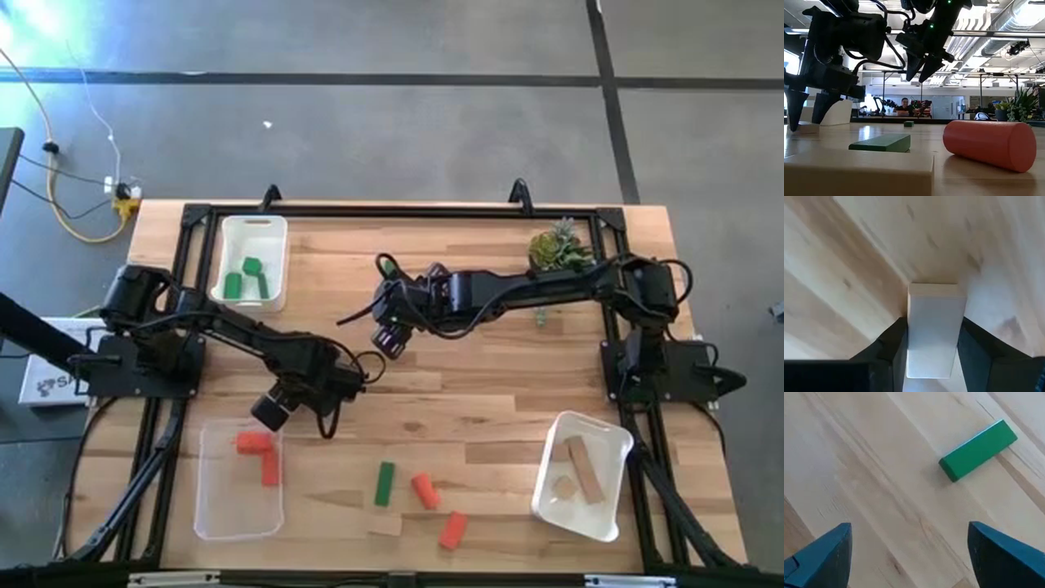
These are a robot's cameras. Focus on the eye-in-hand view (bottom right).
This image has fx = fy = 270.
the green block seen at [979, 449] length	7.7 centimeters
the green block seen at [979, 449] - width	2.4 centimeters
distance camera to the green block seen at [979, 449]	24.3 centimeters
